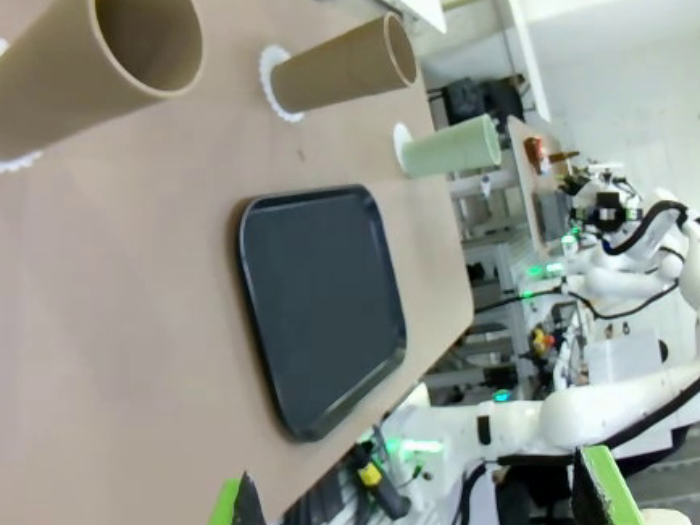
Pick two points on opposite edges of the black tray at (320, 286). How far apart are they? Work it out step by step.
Actual size ≈ 26.1 cm
Opposite edges: (298, 194), (349, 411)
Apparent size = √((349 - 298)² + (411 - 194)²) = 223 px
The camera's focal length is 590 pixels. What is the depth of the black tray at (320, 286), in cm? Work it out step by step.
Depth = focal length × actual size / apparent size = 590 × 26.1 / 223 = 69.1 cm
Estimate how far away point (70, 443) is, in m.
0.346
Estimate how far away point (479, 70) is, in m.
4.035
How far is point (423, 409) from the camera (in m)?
1.160
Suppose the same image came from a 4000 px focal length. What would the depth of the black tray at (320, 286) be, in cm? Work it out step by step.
Depth = focal length × actual size / apparent size = 4000 × 26.1 / 223 = 468.2 cm
